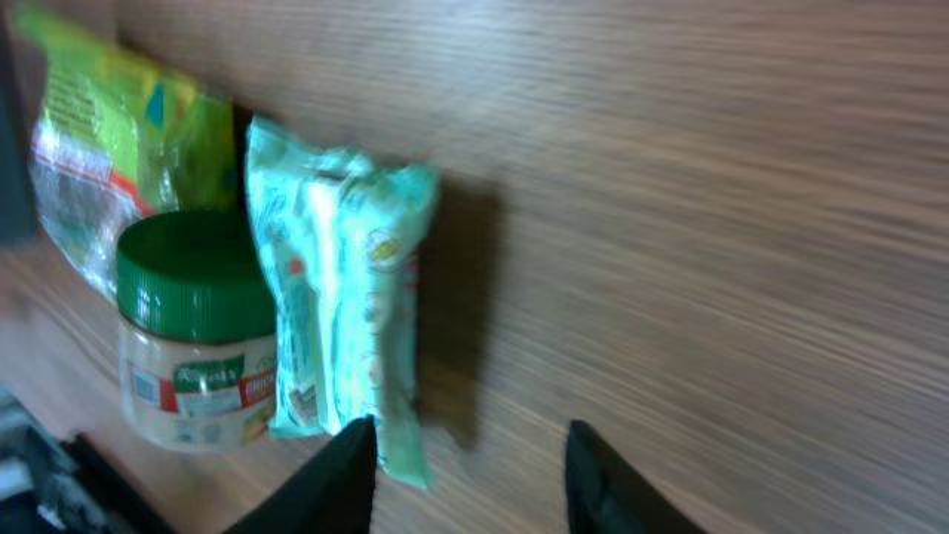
> right or left: where does the green lid have to go to get to the green packet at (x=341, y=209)?
right
> Can you tell me whether the gripper should move up or down in the image to get closer to the green packet?
up
> The green lid stays where it is. Does the green packet need to move up or down in the image to get there?
down
> fingertips short of the green packet after moving the gripper 3.5 centimetres forward? (yes/no)
yes
